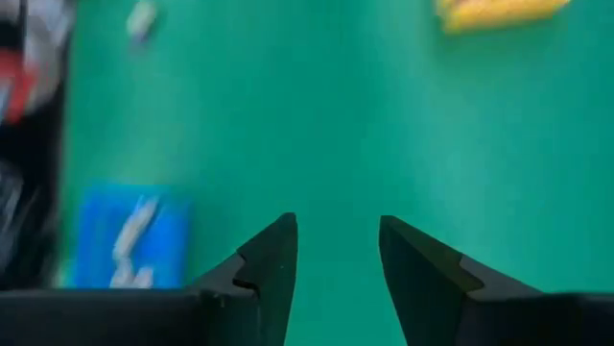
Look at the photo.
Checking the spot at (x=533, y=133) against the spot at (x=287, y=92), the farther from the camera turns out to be the spot at (x=287, y=92).
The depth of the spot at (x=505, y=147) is 283 mm.
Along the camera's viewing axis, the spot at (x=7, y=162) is 448 mm out.
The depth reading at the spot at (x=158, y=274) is 345 mm.
